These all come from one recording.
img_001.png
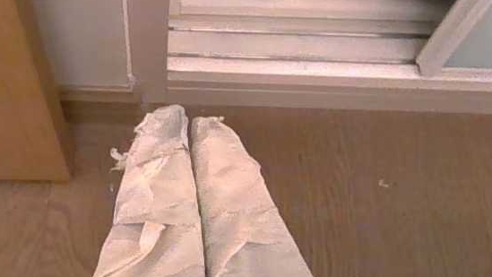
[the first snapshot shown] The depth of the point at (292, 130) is 820 millimeters.
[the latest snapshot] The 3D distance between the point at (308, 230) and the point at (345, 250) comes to 50 millimeters.
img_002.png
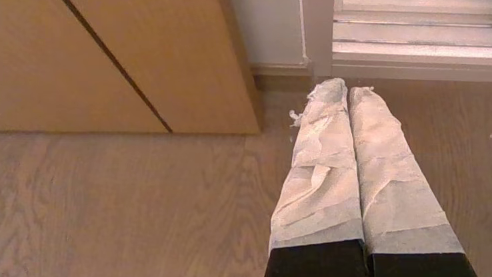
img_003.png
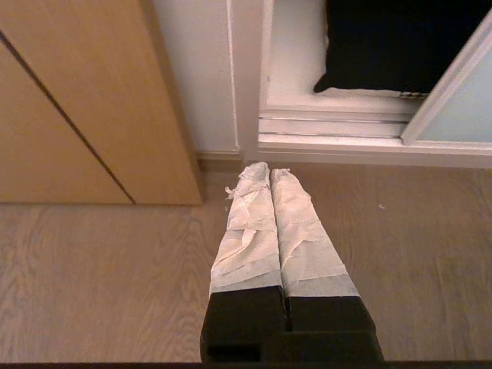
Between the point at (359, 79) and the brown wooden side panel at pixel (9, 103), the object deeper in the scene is the point at (359, 79).
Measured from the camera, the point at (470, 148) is 754 millimeters away.
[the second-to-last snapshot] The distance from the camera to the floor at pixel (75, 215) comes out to 766 millimeters.
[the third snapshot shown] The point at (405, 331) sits 651 millimeters from the camera.
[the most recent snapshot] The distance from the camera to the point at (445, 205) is 766 millimeters.
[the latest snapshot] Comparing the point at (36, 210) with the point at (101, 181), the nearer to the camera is the point at (101, 181).
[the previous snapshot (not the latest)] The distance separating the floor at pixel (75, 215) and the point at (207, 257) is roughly 237 millimeters.
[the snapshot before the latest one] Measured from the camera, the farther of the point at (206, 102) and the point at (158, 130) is the point at (158, 130).
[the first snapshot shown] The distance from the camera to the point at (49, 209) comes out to 714 millimeters.
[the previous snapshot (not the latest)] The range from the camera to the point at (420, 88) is 757 millimeters.
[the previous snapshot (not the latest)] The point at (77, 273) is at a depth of 732 millimeters.
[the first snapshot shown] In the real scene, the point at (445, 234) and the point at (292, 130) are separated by 228 millimeters, point to point.
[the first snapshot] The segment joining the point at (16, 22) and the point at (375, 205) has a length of 529 millimeters.
